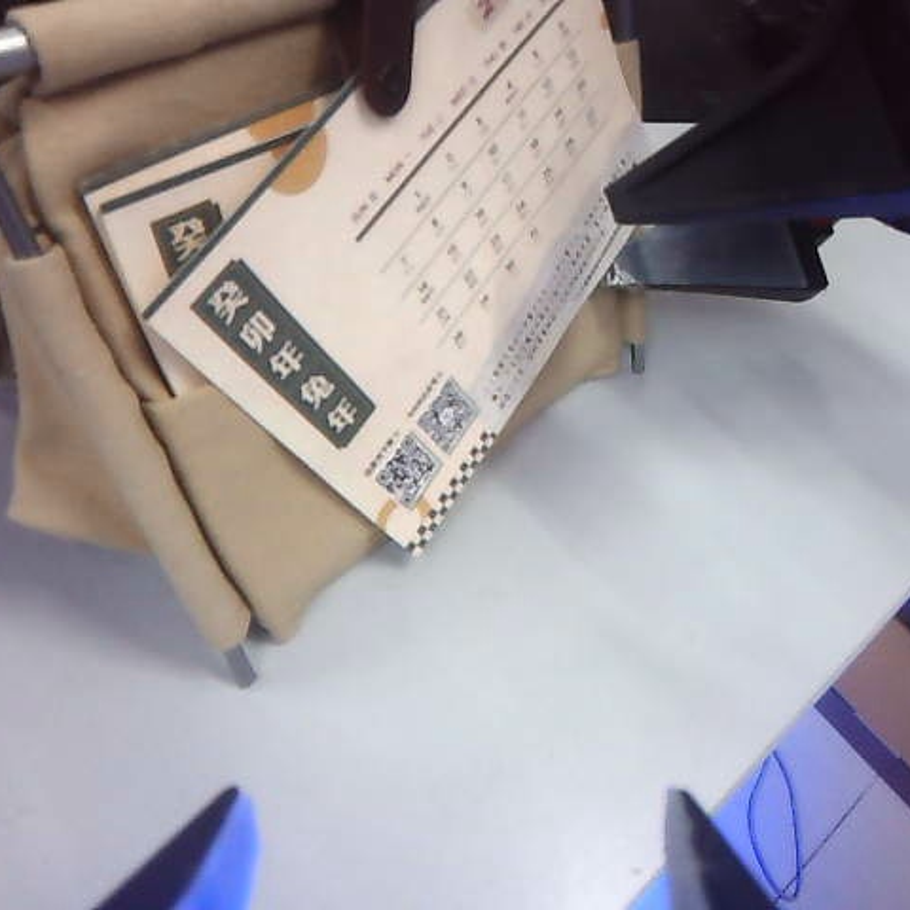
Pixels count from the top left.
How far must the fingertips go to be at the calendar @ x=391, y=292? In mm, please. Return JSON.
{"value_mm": 154}

